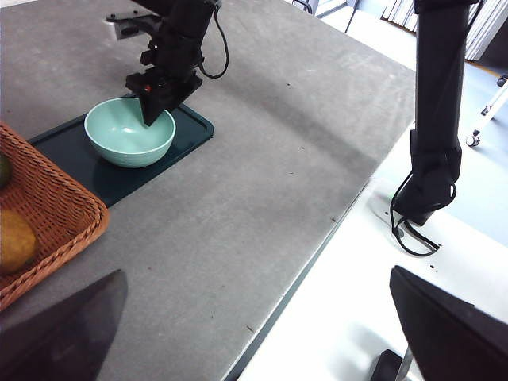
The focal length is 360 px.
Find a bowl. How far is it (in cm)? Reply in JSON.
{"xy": [117, 131], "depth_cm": 55.5}
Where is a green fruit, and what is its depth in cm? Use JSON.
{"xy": [5, 168], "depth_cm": 43.6}
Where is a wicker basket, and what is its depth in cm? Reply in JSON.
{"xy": [66, 216], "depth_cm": 43.0}
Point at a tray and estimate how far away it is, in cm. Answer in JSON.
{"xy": [66, 144], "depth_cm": 53.6}
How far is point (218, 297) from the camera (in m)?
0.439
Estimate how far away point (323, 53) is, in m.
0.922
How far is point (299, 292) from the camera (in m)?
0.472
